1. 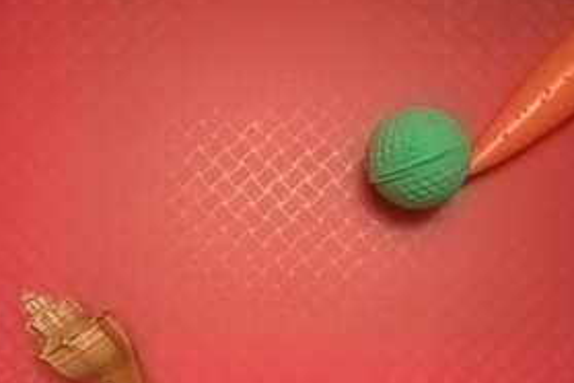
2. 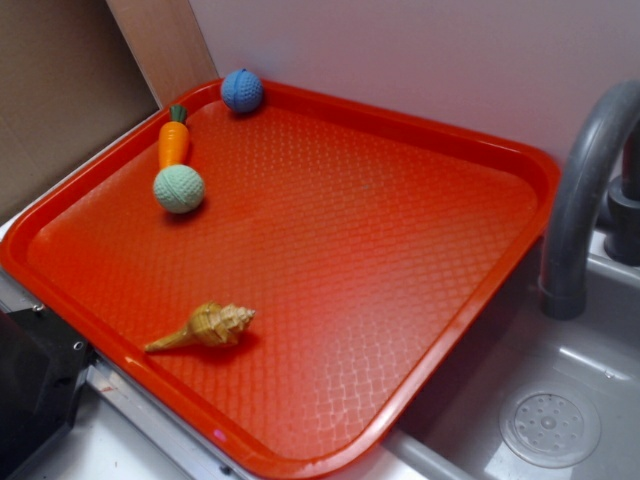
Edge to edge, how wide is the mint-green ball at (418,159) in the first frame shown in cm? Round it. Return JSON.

{"result_cm": 4}

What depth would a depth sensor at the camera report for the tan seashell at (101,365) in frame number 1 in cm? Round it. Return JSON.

{"result_cm": 28}

